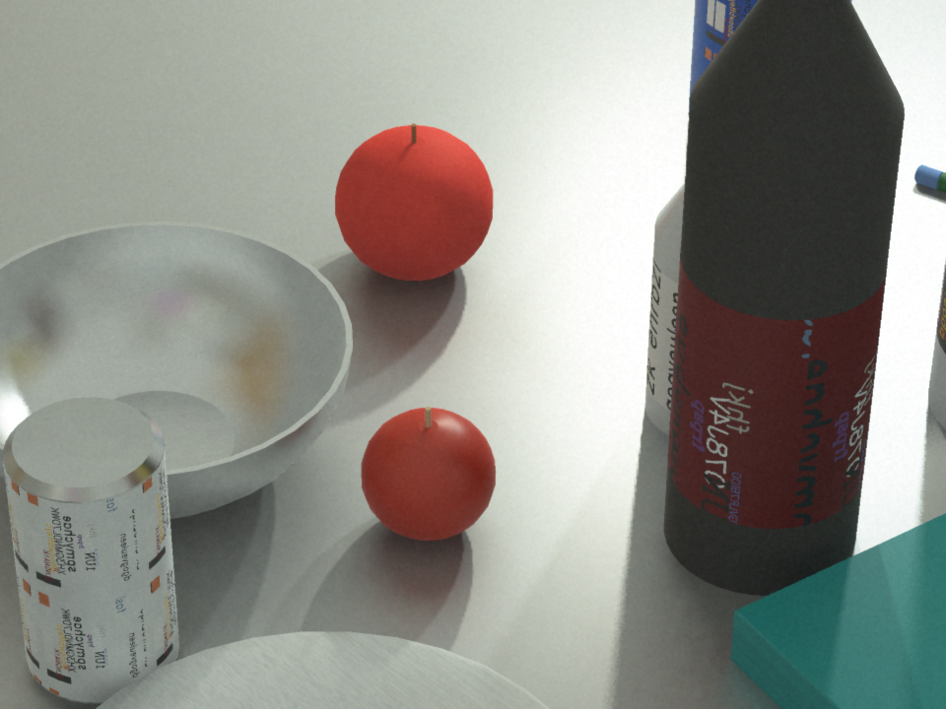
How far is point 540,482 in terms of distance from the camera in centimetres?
139.2

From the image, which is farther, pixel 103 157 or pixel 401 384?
pixel 103 157

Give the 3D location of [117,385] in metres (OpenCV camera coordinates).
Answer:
(-0.171, 0.015, 1.437)

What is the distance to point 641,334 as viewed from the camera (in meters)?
1.48

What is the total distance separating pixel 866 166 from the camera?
1.20 m

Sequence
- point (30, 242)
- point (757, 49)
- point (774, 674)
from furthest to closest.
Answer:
point (30, 242)
point (774, 674)
point (757, 49)

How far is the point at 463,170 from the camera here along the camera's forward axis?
58.17 inches

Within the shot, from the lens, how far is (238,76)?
1.66 m

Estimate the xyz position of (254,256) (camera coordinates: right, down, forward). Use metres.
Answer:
(-0.105, -0.047, 1.437)

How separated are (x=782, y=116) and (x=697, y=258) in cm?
8.6

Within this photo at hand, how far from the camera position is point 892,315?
1494mm

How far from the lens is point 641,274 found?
152.0cm

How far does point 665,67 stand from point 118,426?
21.49 inches

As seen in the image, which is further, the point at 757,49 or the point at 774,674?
the point at 774,674

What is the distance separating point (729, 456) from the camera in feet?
4.22

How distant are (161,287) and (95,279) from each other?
0.03 meters

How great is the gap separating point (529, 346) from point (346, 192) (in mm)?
119
